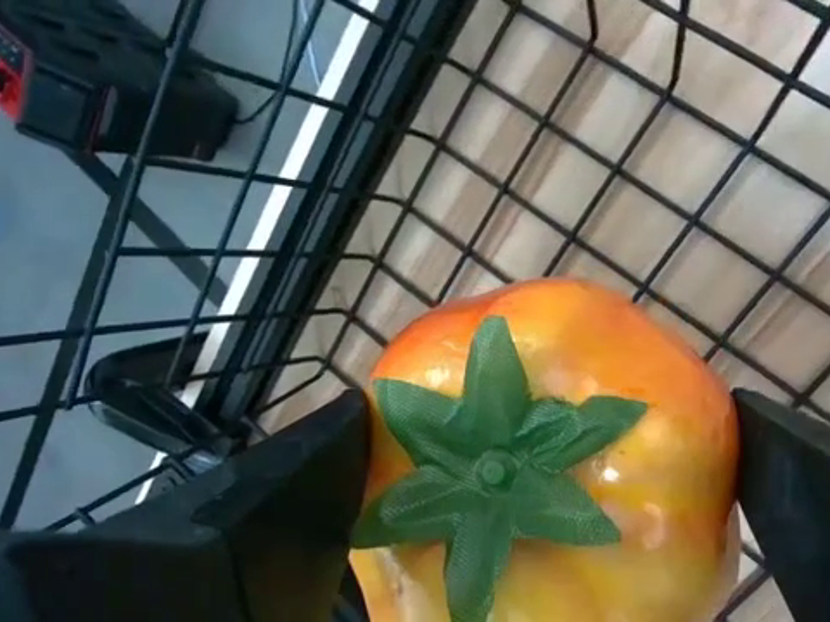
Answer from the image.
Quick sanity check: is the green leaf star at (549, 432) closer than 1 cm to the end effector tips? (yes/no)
no
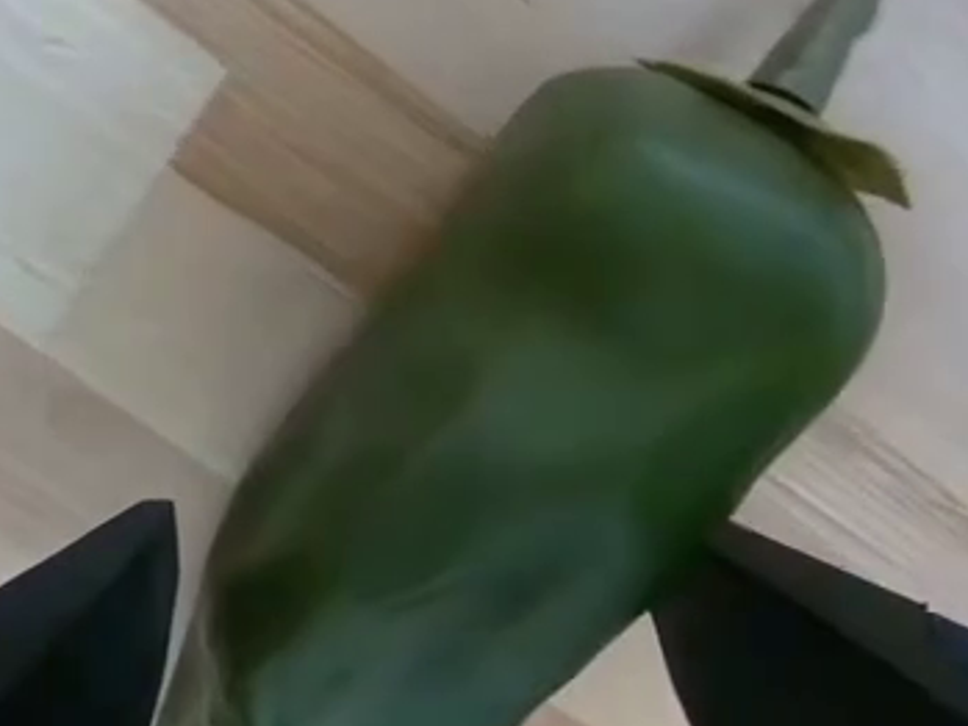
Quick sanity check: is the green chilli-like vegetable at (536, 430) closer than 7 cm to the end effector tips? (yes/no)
yes
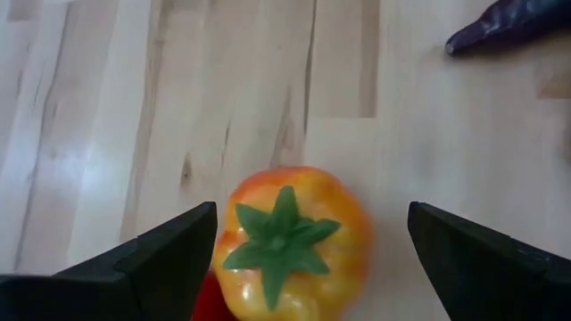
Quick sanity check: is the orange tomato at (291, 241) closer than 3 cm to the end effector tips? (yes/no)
yes
